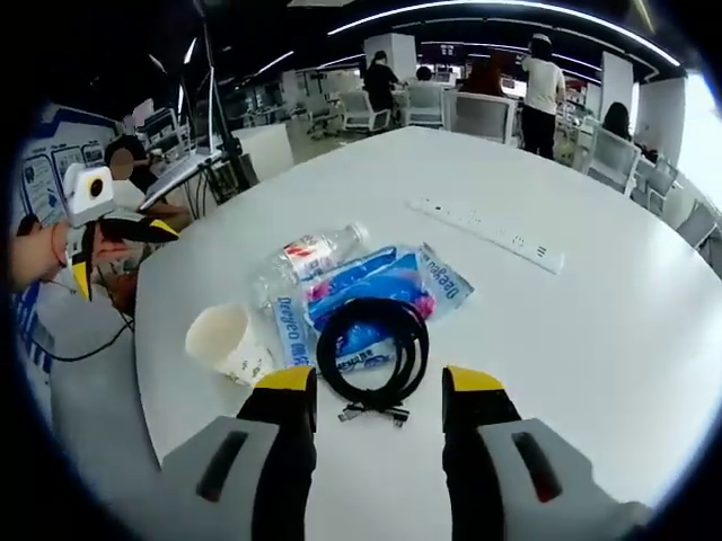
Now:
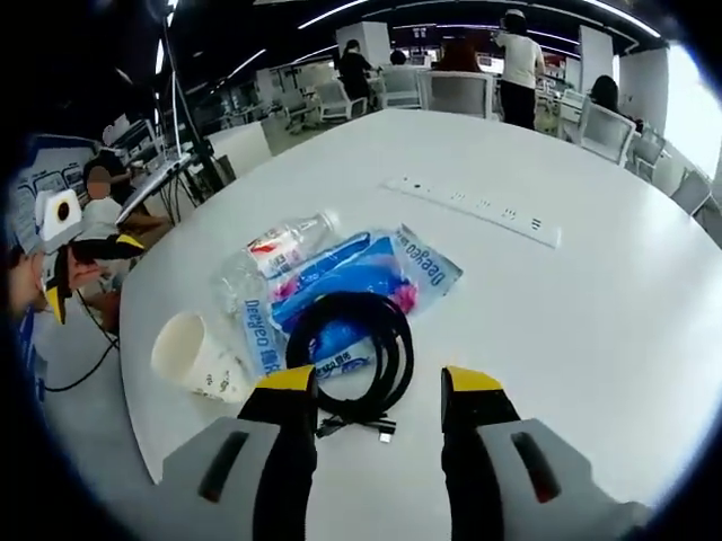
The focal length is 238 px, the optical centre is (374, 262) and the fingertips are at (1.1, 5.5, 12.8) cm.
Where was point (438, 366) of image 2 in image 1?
[440, 366]
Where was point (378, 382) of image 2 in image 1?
[396, 376]
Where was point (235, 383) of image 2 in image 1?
[264, 371]
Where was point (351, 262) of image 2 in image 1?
[379, 272]
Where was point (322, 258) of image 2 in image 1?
[352, 267]
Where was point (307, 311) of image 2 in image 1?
[337, 312]
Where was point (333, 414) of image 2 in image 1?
[354, 401]
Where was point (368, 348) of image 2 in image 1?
[389, 347]
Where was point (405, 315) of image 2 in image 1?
[424, 320]
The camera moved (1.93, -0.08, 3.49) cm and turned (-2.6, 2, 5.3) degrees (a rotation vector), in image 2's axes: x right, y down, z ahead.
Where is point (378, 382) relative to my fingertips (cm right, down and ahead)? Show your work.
Match in image 1: (396, 376)
Lens distortion: small
Without the rotation = (396, 376) rotated by (2.6, -2, -5.3) degrees = (397, 361)
Shift in y = 361 - 382 = -21 px
Pixels from centre = 361 - 262 = 99 px
Depth = (focal length · move down - pixels from centre · move ahead) / shift = (238 · (-0.08) - 99 · 3.49) / (-21) = (-19.04 - 345.51) / (-21) = -364.55 / (-21) = 17.4 cm
Right of the camera ≈ 0.3 cm
Down from the camera ≈ 9.7 cm
From the fingertips = (right, down, depth) - fingertips = (0.3, 9.7, 17.4) - (1.1, 5.5, 12.8) = (-0.8, 4.2, 4.6) cm
Would the fingertips close on that exact spot? no
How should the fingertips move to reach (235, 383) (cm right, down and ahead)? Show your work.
Match in image 1: (264, 371)
Lens distortion: too large to triangulate
Depth by eye ≈ 16.4 cm
Right of the camera ≈ -12.4 cm
Down from the camera ≈ 10.8 cm
From the fingertips = (right, down, depth) - fingertips = (-12.4, 10.8, 16.4) - (1.1, 5.5, 12.8) = (-13.5, 5.3, 3.6) cm
Would the fingertips close on that exact spot? no
